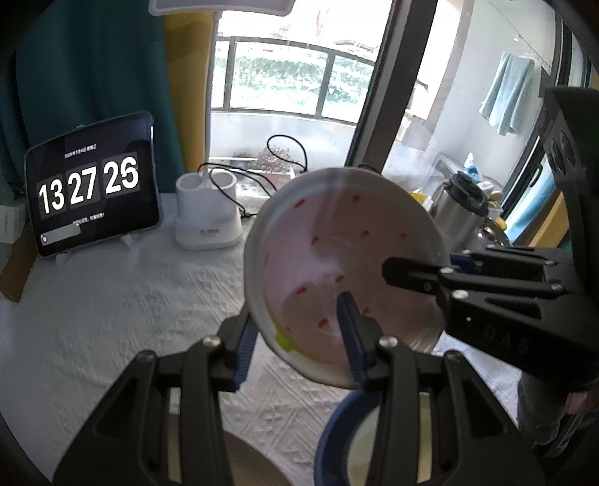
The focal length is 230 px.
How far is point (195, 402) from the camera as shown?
4.9 cm

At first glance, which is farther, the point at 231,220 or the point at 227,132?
the point at 227,132

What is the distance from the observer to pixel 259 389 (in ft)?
0.639

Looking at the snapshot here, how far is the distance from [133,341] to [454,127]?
2.655 metres

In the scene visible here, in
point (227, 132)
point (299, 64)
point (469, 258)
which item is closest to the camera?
point (469, 258)

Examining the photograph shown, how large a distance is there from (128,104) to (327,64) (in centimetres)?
172.3

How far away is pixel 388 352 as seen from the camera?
0.071 meters

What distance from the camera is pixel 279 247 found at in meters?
0.134

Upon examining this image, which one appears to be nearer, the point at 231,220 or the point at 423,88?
the point at 231,220

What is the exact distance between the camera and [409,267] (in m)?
0.123

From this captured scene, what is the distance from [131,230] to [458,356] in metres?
0.379

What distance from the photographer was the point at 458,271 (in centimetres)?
9.7

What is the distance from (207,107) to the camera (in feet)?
0.934

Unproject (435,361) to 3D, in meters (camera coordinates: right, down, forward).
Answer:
(0.052, 0.046, 0.067)

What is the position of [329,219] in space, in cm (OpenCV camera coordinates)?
(2.1, -1.4, 15.3)

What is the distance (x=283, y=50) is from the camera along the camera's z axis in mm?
1269

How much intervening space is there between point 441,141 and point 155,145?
245.6 centimetres

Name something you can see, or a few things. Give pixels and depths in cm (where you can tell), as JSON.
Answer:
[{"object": "white tablecloth", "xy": [112, 307], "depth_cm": 20.6}, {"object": "white charger stand", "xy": [208, 217], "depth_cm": 31.3}, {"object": "tablet clock", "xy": [90, 187]}, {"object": "white bowl", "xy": [337, 254], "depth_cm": 16.2}]
